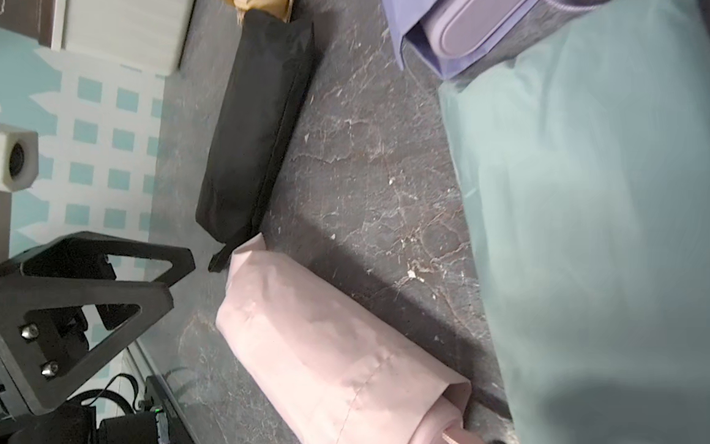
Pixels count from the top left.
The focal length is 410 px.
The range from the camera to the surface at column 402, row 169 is 215 mm.
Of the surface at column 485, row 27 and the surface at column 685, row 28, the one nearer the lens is the surface at column 685, row 28.
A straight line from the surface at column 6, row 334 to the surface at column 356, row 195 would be 185 mm long.
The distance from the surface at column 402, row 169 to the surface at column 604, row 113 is 120 mm.
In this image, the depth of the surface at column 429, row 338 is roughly 187 mm.
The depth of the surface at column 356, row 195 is 245 mm.
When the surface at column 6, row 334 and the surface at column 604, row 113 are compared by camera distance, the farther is the surface at column 6, row 334.
